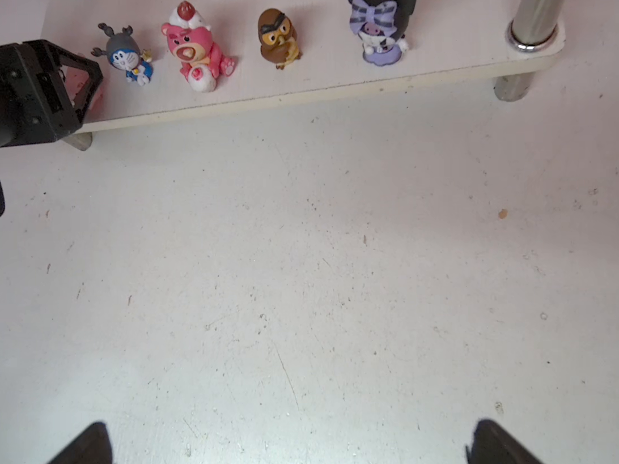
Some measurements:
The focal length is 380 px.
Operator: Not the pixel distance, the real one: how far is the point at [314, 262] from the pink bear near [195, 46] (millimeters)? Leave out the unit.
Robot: 198
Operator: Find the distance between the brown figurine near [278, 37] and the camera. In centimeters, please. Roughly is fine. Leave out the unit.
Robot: 29
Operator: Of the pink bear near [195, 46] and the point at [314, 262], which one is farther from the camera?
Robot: point at [314, 262]
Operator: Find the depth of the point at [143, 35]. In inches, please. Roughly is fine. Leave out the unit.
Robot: 15
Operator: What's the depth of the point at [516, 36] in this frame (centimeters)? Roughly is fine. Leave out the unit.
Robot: 28
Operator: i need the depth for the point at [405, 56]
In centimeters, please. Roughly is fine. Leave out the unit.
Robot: 30
